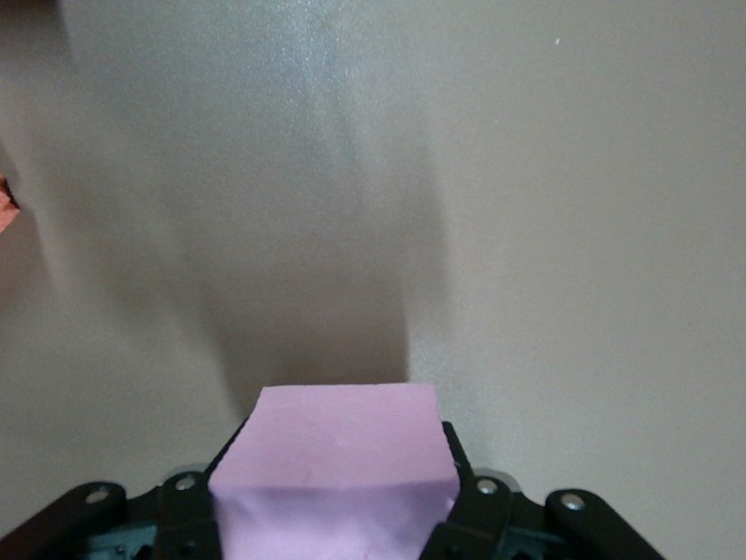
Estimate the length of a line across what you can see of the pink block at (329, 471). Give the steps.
Real size ≈ 6.4 cm
Opposite edges: (213, 471), (456, 471)
Size in pixels = 456 - 213 = 243 px
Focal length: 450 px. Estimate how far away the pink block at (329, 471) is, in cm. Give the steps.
Depth = focal length · real size / size in pixels = 450 · 6.4 / 243 = 11.9 cm
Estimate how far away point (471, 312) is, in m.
0.192
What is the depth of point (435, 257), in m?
0.186
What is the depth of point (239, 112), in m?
0.168
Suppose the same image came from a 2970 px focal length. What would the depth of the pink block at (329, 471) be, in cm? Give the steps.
Depth = focal length · real size / size in pixels = 2970 · 6.4 / 243 = 78.2 cm
